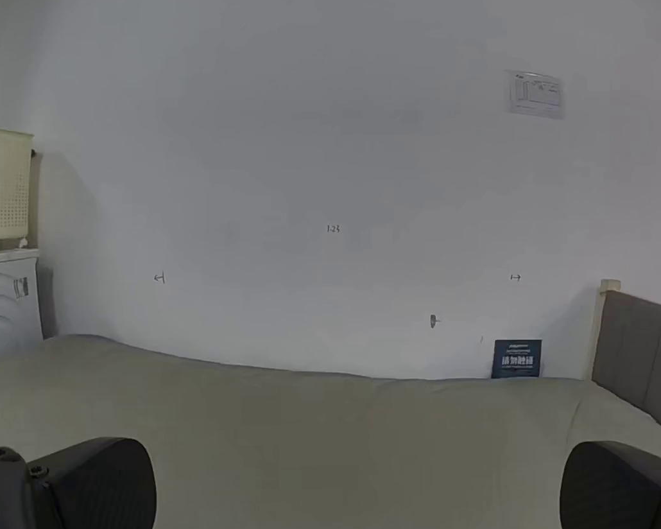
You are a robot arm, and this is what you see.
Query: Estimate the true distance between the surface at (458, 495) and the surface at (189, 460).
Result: About 51.1 centimeters.
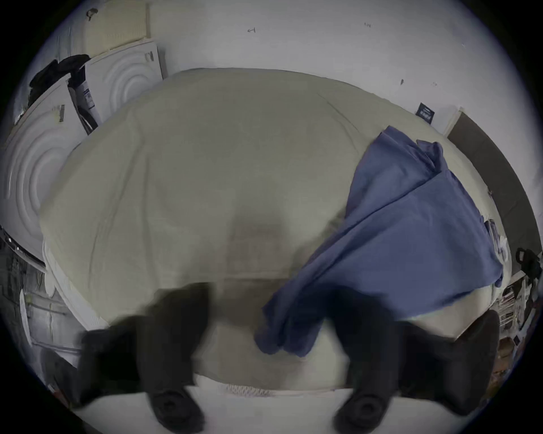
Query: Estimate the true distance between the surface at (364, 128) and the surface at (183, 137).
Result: About 35.1 centimeters.
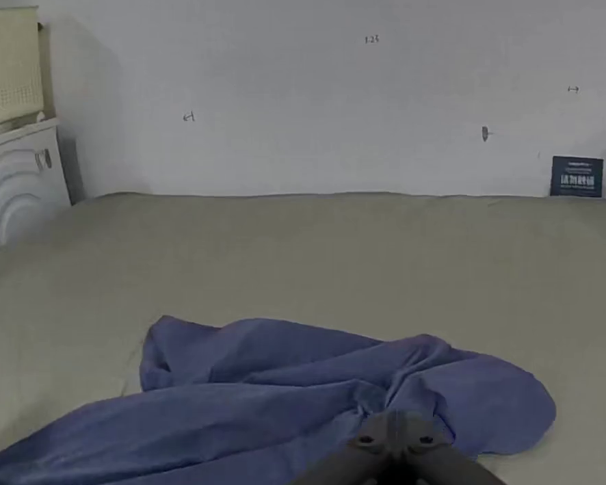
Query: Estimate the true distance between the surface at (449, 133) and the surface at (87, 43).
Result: About 141.3 centimeters.
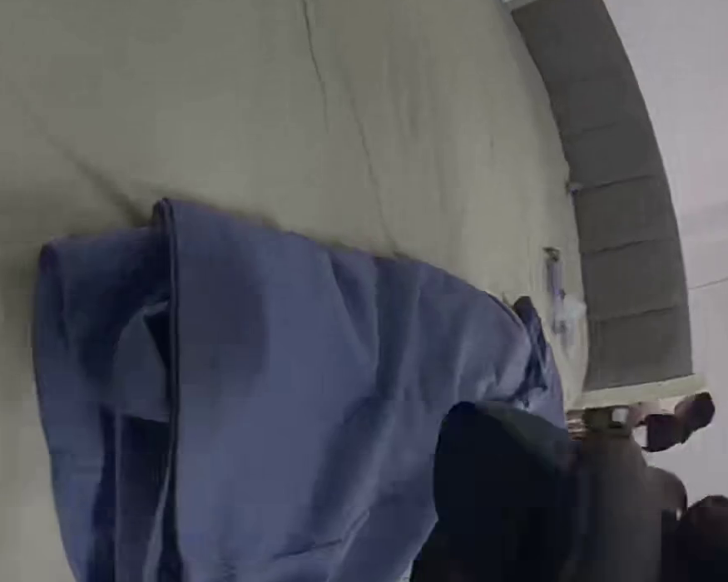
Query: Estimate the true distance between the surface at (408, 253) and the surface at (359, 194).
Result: About 6.6 centimeters.
